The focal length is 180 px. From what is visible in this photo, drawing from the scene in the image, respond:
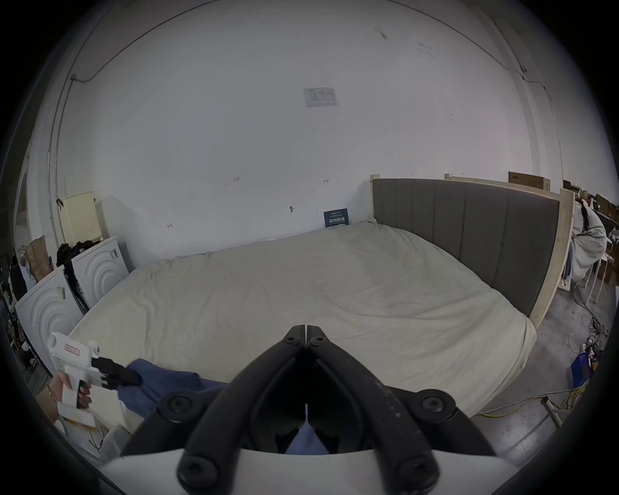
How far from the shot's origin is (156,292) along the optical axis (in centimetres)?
67.5

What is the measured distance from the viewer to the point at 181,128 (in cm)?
92.9

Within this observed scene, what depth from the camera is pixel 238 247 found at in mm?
1174

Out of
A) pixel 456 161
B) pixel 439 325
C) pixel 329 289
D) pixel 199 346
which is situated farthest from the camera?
pixel 456 161

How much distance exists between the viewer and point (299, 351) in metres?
0.08

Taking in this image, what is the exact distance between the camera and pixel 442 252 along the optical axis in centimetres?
56.8

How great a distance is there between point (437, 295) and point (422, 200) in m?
0.43

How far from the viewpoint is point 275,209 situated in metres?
1.24

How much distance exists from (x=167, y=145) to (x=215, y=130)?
0.41m

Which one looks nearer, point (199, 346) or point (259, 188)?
point (199, 346)

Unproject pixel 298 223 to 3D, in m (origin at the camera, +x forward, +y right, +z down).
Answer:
(1.286, -0.081, -0.176)

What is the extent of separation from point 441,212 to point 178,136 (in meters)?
1.65

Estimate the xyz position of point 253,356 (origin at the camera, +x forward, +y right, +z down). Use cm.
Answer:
(36.5, -13.1, 25.2)

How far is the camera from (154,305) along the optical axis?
1.865ft

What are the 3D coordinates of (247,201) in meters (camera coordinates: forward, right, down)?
(1.190, -0.427, -0.320)

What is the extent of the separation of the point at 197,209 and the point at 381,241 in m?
1.22

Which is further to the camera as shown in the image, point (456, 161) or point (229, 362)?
point (456, 161)

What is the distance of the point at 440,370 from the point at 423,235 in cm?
59.9

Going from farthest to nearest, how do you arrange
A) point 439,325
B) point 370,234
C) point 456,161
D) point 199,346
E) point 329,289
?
point 456,161 → point 370,234 → point 329,289 → point 199,346 → point 439,325

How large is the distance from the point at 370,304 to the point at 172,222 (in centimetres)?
143.9

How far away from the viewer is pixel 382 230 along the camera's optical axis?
97.2cm

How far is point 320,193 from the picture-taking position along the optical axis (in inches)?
48.75

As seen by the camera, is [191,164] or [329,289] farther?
[191,164]
